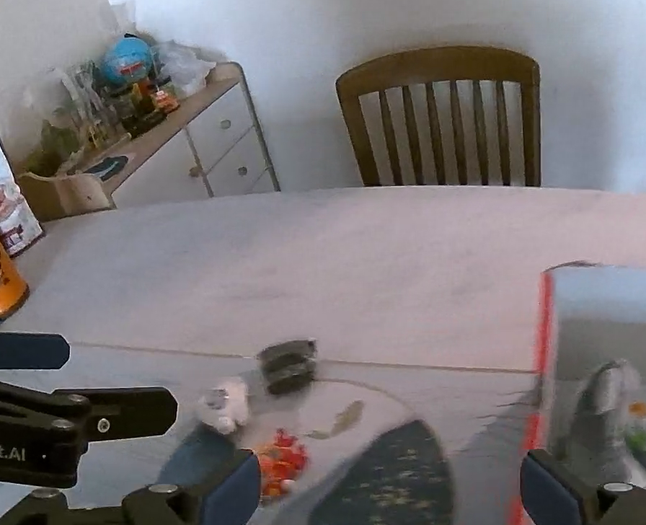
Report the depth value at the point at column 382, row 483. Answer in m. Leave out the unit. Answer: 0.362
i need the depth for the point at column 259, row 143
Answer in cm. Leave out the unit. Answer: 148.0
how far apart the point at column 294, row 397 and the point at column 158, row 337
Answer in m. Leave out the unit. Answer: 0.204
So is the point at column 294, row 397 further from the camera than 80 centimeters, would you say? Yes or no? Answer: no
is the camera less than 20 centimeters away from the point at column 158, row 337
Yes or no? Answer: no
